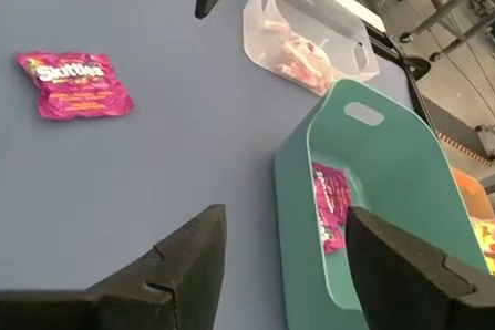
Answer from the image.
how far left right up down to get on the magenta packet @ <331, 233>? Right: 2.9 inches, down: 6.6 inches
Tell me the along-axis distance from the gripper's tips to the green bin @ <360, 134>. 12.9 inches
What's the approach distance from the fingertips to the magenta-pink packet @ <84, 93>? 8.4 inches
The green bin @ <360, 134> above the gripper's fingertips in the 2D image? Yes
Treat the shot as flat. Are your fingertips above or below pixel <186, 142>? Below
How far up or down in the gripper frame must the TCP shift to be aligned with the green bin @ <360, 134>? Down: 2.9 inches
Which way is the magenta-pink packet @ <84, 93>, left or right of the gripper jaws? Left
